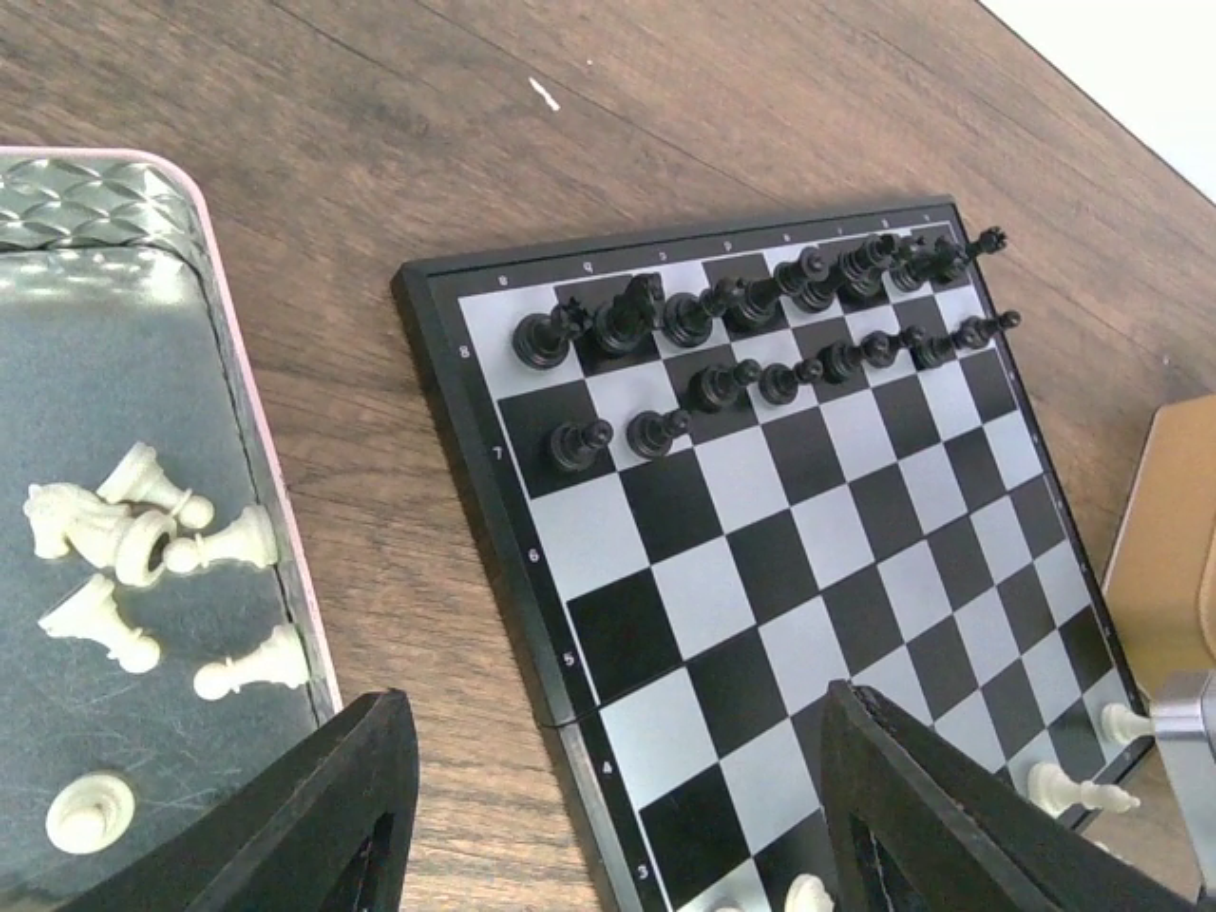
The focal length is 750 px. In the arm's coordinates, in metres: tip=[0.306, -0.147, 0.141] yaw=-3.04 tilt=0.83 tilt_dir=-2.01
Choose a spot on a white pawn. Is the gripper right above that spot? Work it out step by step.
White pawn: at (86, 616)
Where the gripper would land: (390, 695)
Gap right in the picture ≈ -0.072 m
Gap up in the picture ≈ 0.019 m
Picture right, in the arm's axes = (cos(yaw), sin(yaw)) = (cos(-3.04), sin(-3.04)) = (-0.995, -0.101)
Picture up, in the arm's axes = (-sin(yaw), cos(yaw)) = (0.101, -0.995)
Move = gap right · picture right + gap up · picture up = -0.072 · (-0.995, -0.101) + 0.019 · (0.101, -0.995) = (0.074, -0.012) m
Goal = tip + move = (0.306, -0.147) + (0.074, -0.012) = (0.380, -0.159) m
Distance to move = √(0.074² + (-0.012)²) = 0.075 m
Lined up (within 0.02 m)? 0.075 ≥ 0.02, so no
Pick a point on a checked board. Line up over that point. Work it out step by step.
Checked board: at (871, 531)
Where the gripper would land: (390, 695)
Gap right in the picture ≈ 0.174 m
Gap up in the picture ≈ 0.056 m
Picture right, in the arm's axes = (cos(yaw), sin(yaw)) = (cos(-3.04), sin(-3.04)) = (-0.995, -0.101)
Picture up, in the arm's axes = (-sin(yaw), cos(yaw)) = (0.101, -0.995)
Move = gap right · picture right + gap up · picture up = 0.174 · (-0.995, -0.101) + 0.056 · (0.101, -0.995) = (-0.167, -0.073) m
Goal = tip + move = (0.306, -0.147) + (-0.167, -0.073) = (0.139, -0.220) m
Distance to move = √((-0.167)² + (-0.073)²) = 0.182 m
Lined up to begin with (within 0.02 m)? 0.182 ≥ 0.02, so no
